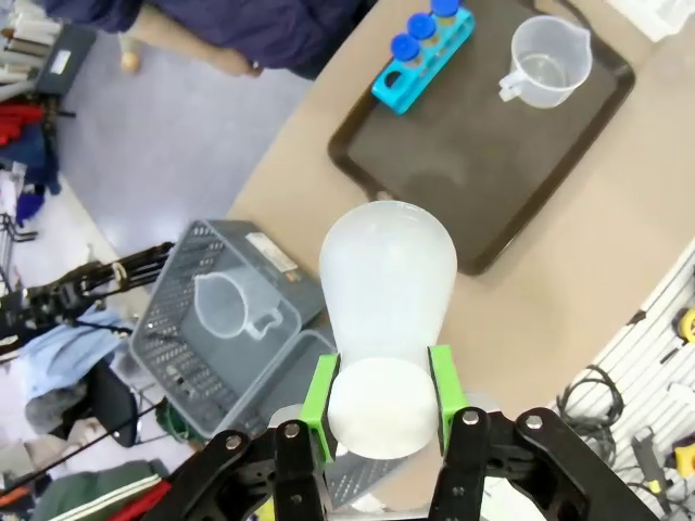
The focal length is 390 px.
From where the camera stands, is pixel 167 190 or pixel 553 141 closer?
pixel 553 141

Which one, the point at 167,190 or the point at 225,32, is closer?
the point at 225,32

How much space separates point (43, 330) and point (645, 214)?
2247mm

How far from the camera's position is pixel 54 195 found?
2176 millimetres

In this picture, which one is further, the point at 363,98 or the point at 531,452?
the point at 363,98

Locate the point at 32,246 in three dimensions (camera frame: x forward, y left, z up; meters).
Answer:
(2.383, 2.502, 0.155)

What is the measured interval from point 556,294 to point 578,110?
0.262m

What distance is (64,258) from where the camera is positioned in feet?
7.287

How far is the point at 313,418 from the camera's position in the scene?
0.108 metres

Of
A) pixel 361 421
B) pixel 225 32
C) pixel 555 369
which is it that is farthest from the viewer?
pixel 225 32

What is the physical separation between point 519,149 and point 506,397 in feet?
1.207

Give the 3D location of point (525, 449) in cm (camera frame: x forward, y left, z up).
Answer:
(8.9, -4.6, -4.8)

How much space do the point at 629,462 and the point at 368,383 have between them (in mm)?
849

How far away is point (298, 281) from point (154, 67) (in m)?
1.859

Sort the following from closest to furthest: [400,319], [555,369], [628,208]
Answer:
[400,319]
[628,208]
[555,369]

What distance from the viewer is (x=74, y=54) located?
5.990ft

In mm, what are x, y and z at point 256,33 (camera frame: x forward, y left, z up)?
(580, 159, 399)

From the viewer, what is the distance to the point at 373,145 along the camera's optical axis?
1.818ft

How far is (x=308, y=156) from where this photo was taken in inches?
23.30

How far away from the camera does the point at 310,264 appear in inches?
24.41

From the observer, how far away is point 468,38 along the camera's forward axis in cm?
48.0

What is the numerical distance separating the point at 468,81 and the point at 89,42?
259.4 centimetres

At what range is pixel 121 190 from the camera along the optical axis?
76.52 inches
